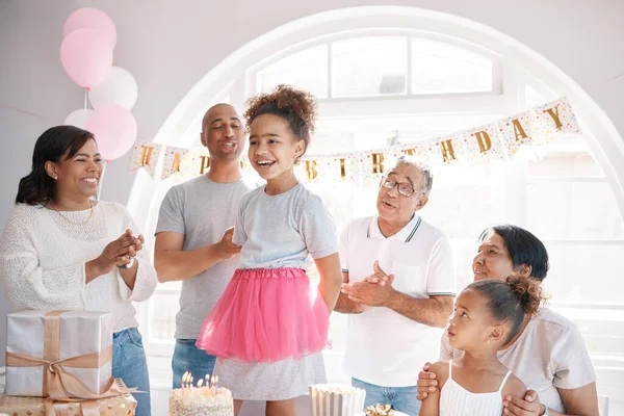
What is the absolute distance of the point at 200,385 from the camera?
160cm

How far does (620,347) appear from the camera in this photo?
3092 mm

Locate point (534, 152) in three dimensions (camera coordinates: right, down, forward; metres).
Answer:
(0.95, -0.24, 2.95)

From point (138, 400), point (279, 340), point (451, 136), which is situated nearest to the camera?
point (279, 340)

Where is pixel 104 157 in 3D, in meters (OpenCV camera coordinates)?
(-0.89, -0.22, 2.95)

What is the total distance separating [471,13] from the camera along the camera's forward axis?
121 inches

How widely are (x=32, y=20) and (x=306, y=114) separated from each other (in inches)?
87.3

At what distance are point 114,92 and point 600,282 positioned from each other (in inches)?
93.3

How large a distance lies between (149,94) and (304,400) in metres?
1.86

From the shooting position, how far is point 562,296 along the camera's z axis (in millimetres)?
3207

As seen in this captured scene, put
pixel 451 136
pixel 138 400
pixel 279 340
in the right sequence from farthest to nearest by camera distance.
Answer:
pixel 451 136
pixel 138 400
pixel 279 340

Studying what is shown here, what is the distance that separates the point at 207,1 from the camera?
11.0 feet

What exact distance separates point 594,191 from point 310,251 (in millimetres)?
1840

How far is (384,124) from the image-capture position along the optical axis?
3359 mm

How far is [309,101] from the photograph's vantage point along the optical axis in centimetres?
202

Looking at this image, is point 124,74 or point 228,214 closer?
point 228,214

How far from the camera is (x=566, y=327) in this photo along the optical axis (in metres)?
1.76

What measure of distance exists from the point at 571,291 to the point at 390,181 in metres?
1.36

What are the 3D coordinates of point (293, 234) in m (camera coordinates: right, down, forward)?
(-0.05, 0.07, 1.92)

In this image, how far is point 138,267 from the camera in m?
2.11

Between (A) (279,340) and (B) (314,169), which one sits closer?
(A) (279,340)

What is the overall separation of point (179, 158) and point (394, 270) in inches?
51.7

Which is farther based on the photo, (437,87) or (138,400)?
(437,87)
